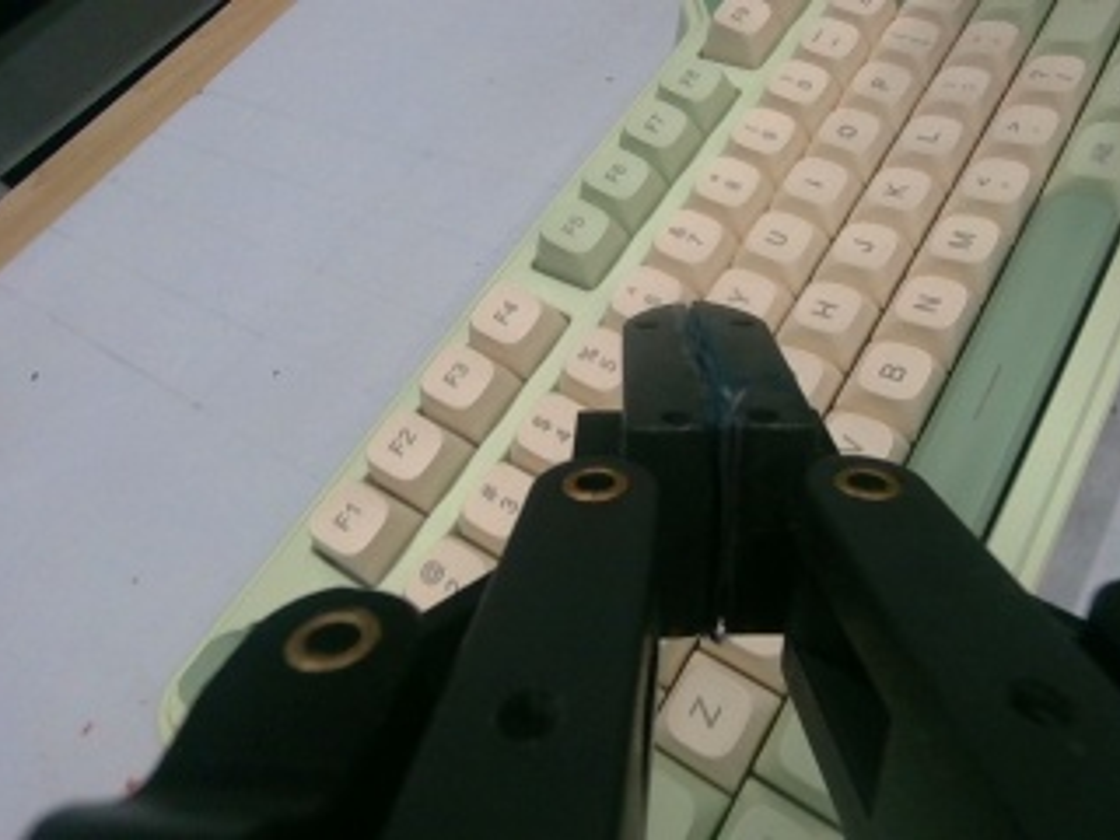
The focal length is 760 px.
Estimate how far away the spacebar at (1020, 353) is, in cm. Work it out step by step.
Real span ≈ 1.7 cm
Edges: (973, 331), (1055, 369)
Span in the image = √((1055 − 973)² + (369 − 331)²) = 90 px
Distance from the camera = focal length × real span ÷ span in the image = 760 × 1.7 ÷ 90 = 14.4 cm
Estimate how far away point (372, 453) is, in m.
0.16
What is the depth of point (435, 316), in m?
0.24
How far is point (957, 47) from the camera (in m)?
0.20
